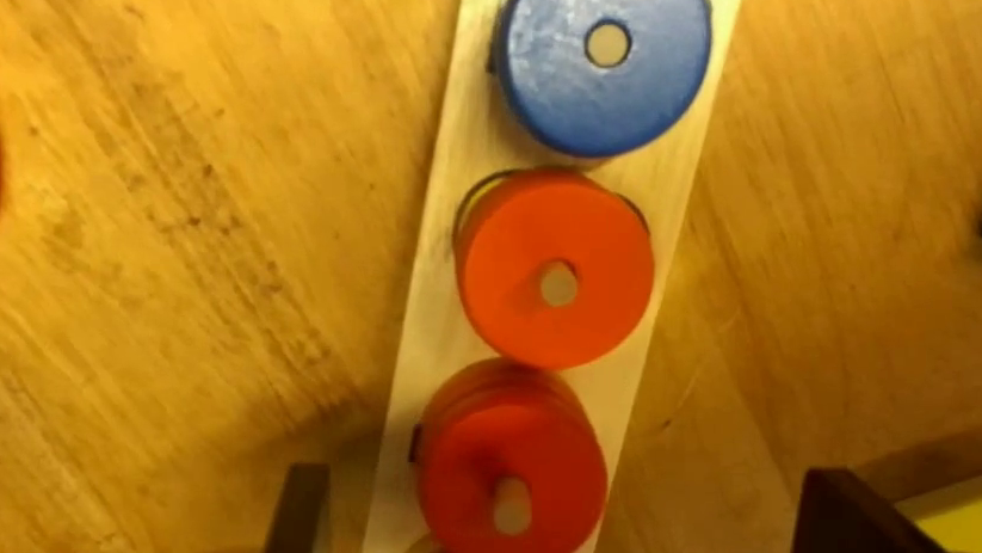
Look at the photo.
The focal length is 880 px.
What's the actual width across the orange round block @ <555, 246>?
(a) 3.6 centimeters (b) 2.3 centimeters
(a)

What's the 3D distance the blue round block @ <592, 109> to the narrow wooden board @ <486, 147>?
(a) 8.9 centimeters (b) 1.5 centimeters (c) 2.8 centimeters (d) 4.9 centimeters
(c)

Depth estimate for the narrow wooden board @ <486, 147>, please.
(a) 17.6 centimeters (b) 11.9 centimeters
(a)

I'd like the distance from the camera to the blue round block @ <592, 109>.
(a) 15.4 centimeters (b) 30.1 centimeters (c) 7.9 centimeters
(a)

